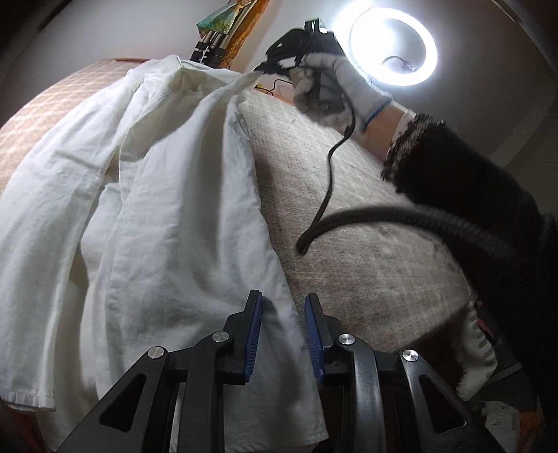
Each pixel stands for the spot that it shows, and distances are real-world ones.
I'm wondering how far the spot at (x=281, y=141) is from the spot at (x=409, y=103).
Approximately 64 cm.
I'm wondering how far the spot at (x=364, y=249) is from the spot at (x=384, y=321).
Approximately 9 cm.
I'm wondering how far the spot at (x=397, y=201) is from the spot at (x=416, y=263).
Approximately 18 cm.
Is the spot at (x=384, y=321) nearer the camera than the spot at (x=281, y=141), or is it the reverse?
The spot at (x=384, y=321) is nearer.
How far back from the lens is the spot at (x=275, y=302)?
About 12 cm.
